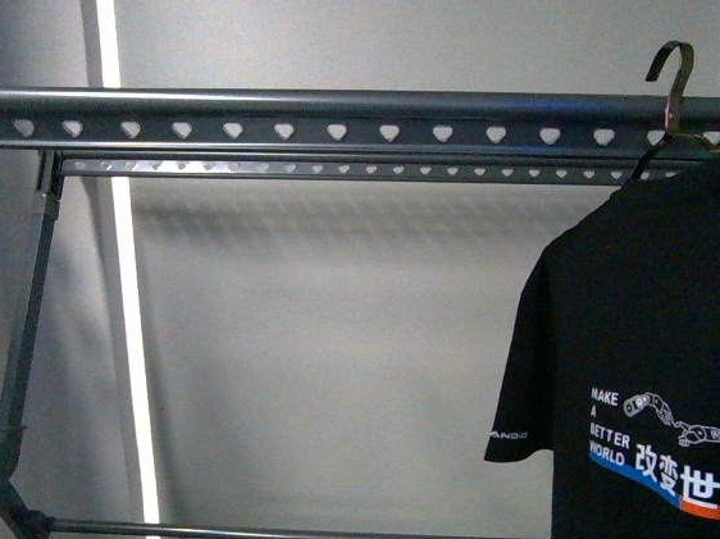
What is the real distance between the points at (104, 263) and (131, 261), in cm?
11.4
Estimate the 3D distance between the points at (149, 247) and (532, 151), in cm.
104.6
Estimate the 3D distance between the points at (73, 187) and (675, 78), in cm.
104.3
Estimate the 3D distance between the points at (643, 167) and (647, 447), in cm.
28.6
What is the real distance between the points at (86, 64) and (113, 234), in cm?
44.3
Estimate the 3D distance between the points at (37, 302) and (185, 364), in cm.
35.7
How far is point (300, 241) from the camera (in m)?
1.125
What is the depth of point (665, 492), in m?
0.455
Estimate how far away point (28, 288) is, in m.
1.084
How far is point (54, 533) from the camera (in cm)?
107.0
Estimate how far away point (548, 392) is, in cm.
70.3
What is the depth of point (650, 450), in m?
0.485
